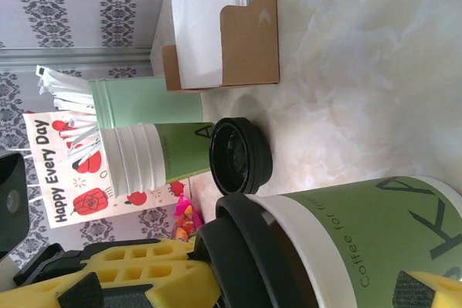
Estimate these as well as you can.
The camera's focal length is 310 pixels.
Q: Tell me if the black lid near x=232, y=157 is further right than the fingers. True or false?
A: false
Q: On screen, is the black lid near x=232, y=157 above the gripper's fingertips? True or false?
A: true
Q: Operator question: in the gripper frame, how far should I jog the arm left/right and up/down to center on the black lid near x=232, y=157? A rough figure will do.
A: left by 2 cm / down by 7 cm
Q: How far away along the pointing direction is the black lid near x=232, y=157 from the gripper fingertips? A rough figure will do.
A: 27 cm
